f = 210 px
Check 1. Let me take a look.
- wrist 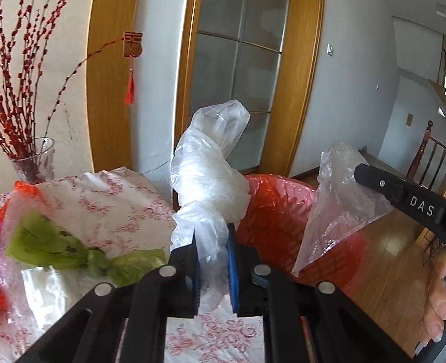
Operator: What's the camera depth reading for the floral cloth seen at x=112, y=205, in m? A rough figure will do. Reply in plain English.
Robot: I'd say 0.30 m.
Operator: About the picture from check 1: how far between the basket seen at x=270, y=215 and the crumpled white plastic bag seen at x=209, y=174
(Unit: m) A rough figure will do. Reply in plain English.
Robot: approx 0.33 m
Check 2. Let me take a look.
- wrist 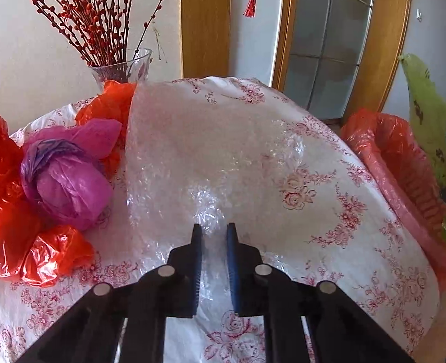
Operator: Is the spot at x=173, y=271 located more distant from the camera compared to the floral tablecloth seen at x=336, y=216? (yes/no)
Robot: No
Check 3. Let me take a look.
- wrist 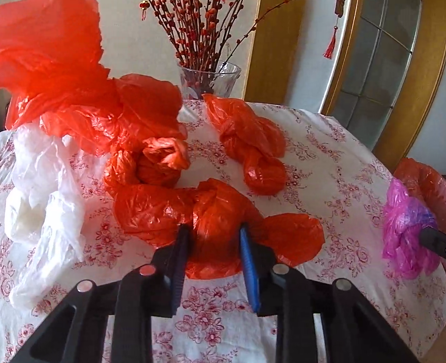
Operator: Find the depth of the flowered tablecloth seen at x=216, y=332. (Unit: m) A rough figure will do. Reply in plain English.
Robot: About 0.11 m from the camera.
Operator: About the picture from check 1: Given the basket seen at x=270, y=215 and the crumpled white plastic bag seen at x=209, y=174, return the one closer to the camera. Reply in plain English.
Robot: The crumpled white plastic bag is the nearer one.
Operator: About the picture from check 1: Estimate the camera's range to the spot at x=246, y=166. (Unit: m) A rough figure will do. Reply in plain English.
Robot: Estimated at 1.82 m.
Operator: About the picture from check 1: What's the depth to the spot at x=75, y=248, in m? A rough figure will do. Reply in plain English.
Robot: Depth: 0.19 m.
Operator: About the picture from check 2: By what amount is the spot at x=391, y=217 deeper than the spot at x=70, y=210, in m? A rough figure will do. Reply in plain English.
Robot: About 0.04 m further away.
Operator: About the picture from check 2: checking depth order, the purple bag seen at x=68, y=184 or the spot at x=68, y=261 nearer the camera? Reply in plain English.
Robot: The spot at x=68, y=261 is closer.
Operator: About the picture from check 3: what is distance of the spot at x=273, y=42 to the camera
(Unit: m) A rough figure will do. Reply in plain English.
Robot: Its depth is about 0.58 m.
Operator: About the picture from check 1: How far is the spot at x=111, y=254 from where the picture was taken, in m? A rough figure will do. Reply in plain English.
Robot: Estimated at 0.23 m.
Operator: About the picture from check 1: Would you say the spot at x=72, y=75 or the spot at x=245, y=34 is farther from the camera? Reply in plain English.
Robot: The spot at x=245, y=34.
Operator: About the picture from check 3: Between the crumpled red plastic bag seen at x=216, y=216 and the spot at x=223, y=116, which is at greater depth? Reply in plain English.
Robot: The spot at x=223, y=116, it's more distant.
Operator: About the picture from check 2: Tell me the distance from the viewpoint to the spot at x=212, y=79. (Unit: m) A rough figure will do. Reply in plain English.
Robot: About 0.28 m.
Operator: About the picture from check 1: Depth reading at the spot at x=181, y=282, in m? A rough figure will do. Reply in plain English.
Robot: That's 0.08 m.
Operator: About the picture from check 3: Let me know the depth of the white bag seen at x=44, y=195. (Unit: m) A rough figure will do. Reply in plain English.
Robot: I'd say 0.09 m.
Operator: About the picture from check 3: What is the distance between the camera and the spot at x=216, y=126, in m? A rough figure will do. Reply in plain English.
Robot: Maybe 0.25 m.
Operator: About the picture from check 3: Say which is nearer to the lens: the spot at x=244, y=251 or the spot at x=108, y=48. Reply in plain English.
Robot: That would be the spot at x=244, y=251.
